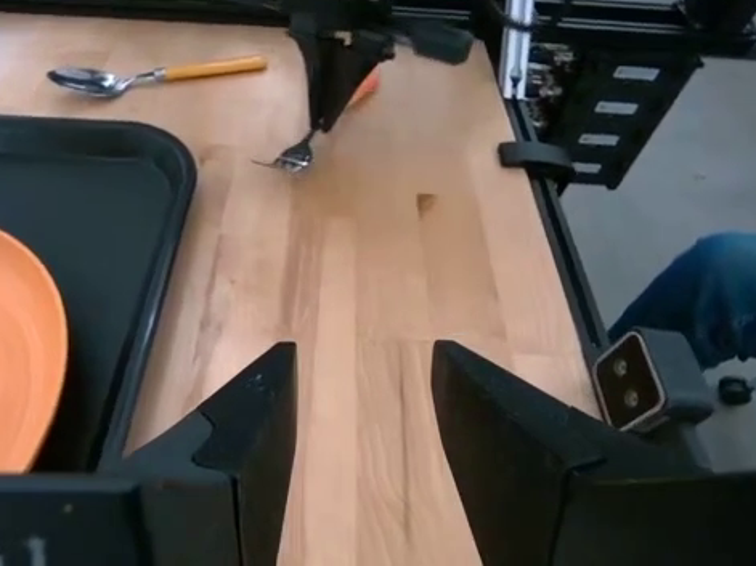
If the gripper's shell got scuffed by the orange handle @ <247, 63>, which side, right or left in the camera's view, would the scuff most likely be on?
left
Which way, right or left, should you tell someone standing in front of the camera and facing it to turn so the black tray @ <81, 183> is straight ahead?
right
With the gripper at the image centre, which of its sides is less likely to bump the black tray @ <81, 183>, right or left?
right
